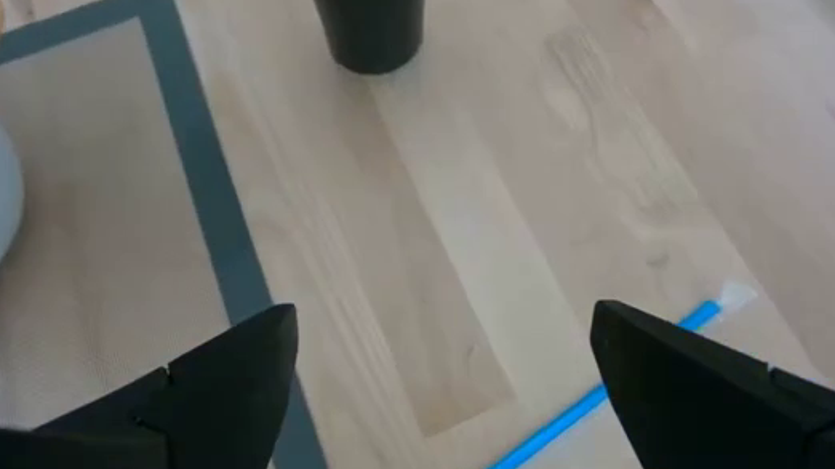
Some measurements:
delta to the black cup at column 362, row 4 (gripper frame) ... 2.6 cm left, 7.2 cm up, 18.6 cm forward
